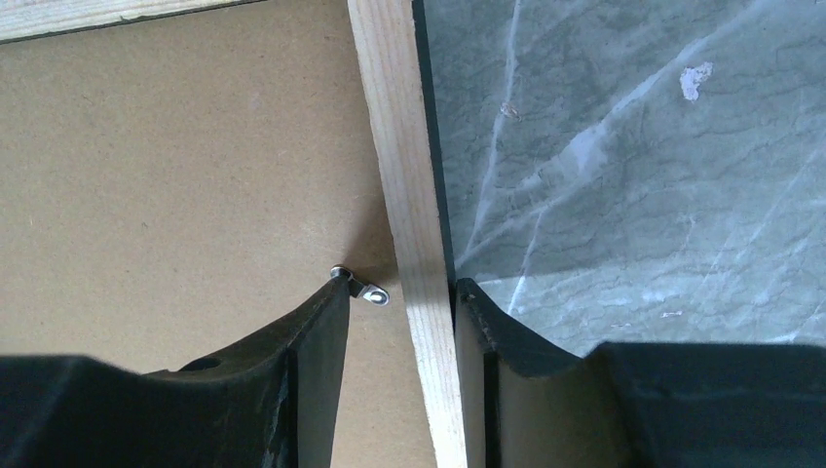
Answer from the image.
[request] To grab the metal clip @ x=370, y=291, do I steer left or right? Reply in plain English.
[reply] My answer: left.
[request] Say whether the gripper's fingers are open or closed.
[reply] The gripper's fingers are partly open, with one on each side of the light wooden strip.
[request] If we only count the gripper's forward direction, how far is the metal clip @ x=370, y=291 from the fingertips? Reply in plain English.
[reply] 0.5 centimetres forward.
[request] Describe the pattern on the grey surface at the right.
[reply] It has a marble-like pattern with pale, whitish veins running across it.
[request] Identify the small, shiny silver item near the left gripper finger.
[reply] It is a small metal clip or tab fastened to the brown board.
